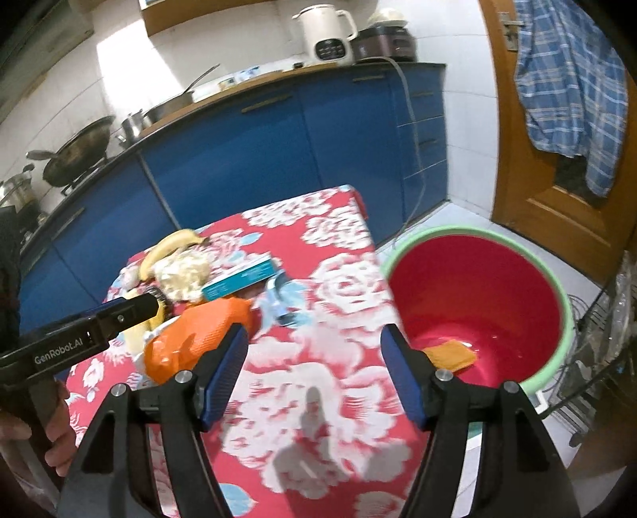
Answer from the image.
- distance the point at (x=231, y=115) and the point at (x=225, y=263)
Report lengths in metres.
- 0.439 m.
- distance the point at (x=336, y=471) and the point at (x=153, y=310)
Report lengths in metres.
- 0.178 m.
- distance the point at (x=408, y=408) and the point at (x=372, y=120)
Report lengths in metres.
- 0.895 m.
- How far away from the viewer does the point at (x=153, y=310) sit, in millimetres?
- 152 mm.
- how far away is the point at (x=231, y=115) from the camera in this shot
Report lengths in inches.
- 20.9 in.
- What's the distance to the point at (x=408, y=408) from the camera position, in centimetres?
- 7.3 cm.
